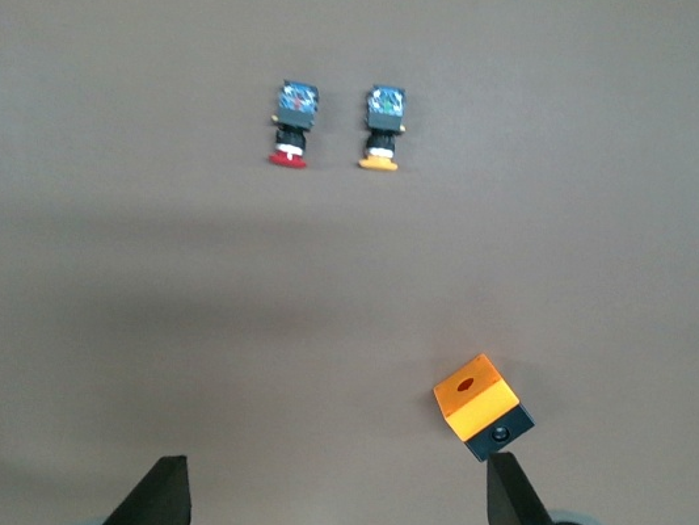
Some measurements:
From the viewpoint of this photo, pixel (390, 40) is 0.506 m away.
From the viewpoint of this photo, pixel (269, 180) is 0.530 m away.
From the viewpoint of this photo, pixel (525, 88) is 0.515 m away.
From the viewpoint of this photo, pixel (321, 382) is 0.571 m away.
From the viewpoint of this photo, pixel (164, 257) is 0.543 m away.
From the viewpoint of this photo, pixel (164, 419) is 0.577 m away.
